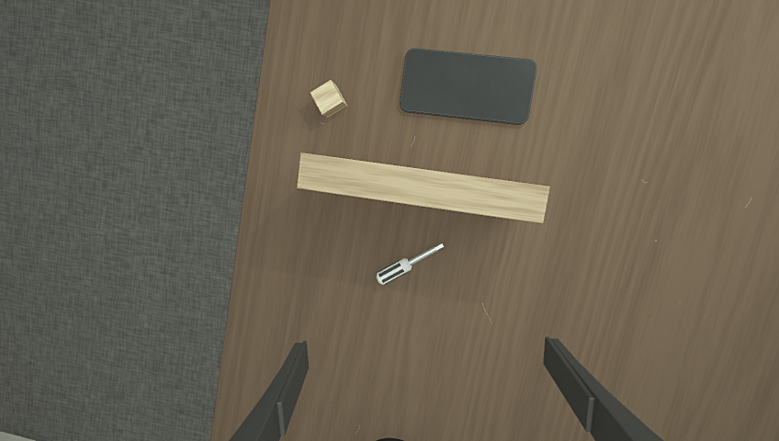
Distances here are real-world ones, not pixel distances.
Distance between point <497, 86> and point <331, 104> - 0.190 m
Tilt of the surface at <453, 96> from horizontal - 0°
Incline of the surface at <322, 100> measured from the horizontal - 0°
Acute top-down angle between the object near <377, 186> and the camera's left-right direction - 8°
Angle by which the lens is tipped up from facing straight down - 9°
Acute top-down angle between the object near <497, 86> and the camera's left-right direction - 7°
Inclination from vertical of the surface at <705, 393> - 90°
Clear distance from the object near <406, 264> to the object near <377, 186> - 0.047 m
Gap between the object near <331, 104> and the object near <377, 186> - 0.048 m
